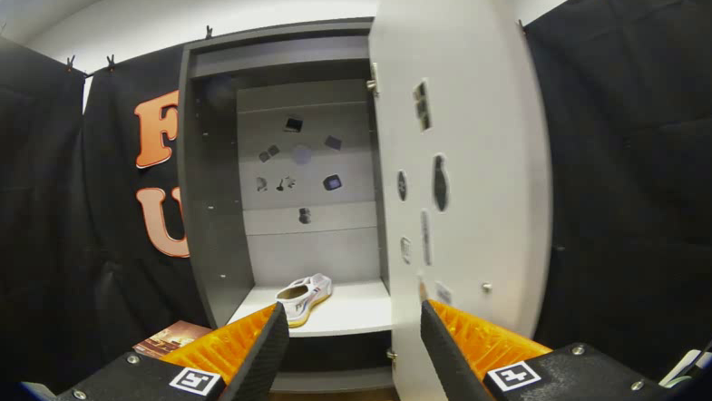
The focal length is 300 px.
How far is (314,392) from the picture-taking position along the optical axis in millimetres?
518

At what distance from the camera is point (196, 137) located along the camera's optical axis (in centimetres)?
48.7

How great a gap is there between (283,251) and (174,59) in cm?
97.3

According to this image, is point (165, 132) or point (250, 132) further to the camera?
point (165, 132)

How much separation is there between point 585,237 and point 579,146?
1.189 feet

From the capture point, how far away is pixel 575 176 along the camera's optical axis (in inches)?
32.88

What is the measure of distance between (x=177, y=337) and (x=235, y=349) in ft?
2.950

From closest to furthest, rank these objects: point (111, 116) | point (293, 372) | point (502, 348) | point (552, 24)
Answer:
point (502, 348), point (293, 372), point (552, 24), point (111, 116)

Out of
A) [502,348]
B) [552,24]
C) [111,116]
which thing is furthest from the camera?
[111,116]

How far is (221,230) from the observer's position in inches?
22.93

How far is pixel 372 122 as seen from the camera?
0.731 meters

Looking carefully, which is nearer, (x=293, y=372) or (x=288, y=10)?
(x=293, y=372)

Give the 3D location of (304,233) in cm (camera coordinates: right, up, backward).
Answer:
(-13.3, -9.9, -75.5)

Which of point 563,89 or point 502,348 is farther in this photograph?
point 563,89

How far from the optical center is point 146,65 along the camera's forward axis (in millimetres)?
892

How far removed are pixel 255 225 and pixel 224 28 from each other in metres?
0.972

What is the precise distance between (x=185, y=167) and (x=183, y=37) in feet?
3.262

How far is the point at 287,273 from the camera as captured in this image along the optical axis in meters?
0.757

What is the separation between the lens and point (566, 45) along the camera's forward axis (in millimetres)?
721

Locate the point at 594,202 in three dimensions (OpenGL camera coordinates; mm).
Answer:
(798, -24, -761)

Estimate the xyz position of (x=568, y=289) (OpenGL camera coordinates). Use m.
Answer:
(0.793, -0.401, -0.860)

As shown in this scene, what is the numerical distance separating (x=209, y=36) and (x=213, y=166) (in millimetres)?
808

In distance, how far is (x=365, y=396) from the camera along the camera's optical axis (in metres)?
0.606
